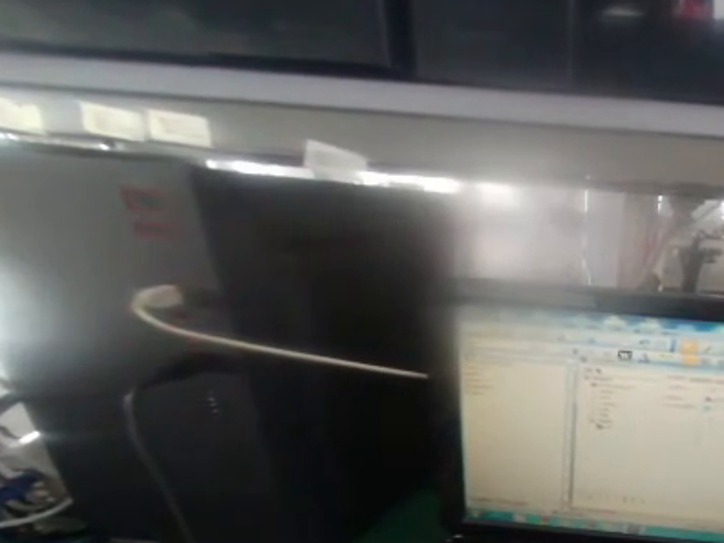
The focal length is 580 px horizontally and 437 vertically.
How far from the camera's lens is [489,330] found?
41.0cm

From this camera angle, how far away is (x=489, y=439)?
1.402 ft

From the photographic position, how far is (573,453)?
0.395 meters

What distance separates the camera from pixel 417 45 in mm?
360

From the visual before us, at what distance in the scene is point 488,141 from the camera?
379 mm

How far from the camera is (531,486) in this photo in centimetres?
41.6

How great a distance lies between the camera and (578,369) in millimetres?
383
